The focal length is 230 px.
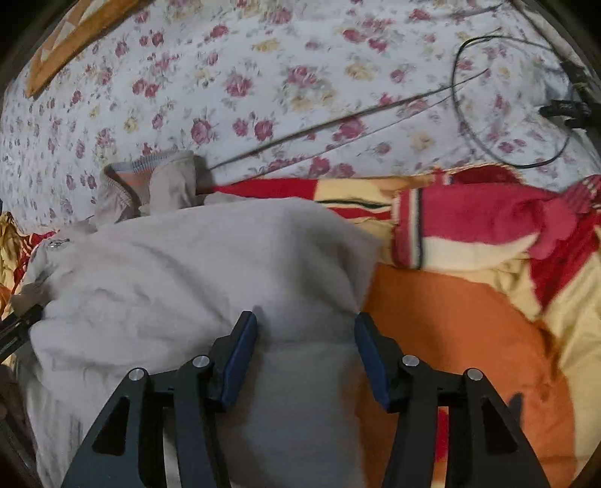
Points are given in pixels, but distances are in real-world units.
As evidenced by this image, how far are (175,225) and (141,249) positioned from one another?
0.030 metres

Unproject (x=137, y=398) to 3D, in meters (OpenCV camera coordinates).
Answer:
(-0.056, 0.047, 0.050)

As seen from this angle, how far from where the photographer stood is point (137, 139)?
18.8 cm

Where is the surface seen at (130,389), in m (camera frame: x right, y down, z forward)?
(-0.061, 0.046, 0.053)

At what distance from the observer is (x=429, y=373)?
0.067 m

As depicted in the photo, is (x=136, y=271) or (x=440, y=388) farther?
(x=136, y=271)

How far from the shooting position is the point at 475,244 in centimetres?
15.6

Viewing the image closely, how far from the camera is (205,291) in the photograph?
121mm

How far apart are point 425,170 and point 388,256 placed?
12.8 cm

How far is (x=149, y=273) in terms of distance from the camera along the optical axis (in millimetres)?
122

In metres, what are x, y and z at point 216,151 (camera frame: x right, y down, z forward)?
(-0.089, -0.106, 0.203)

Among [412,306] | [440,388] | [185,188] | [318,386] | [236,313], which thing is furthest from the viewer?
[185,188]

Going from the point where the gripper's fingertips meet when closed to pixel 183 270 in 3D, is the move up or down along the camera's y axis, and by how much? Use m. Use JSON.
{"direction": "up", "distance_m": 0.028}

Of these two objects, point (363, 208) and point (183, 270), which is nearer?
point (183, 270)

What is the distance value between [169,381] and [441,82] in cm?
32.4

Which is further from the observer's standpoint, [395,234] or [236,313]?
[395,234]

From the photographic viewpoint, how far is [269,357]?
0.103m

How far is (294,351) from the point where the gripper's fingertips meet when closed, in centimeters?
2.6

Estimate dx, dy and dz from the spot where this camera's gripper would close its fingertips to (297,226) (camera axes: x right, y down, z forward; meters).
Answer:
(-0.006, -0.054, 0.009)

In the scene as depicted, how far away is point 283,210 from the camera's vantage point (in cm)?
14.3

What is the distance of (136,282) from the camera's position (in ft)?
0.390

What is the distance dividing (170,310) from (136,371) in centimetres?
5.3

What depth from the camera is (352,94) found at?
0.180 m

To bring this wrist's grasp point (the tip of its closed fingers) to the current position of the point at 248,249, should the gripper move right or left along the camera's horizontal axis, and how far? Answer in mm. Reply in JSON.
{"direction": "left", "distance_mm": 33}

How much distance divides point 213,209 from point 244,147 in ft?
0.309

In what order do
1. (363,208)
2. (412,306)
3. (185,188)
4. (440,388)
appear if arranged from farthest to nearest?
(363,208) > (185,188) > (412,306) > (440,388)
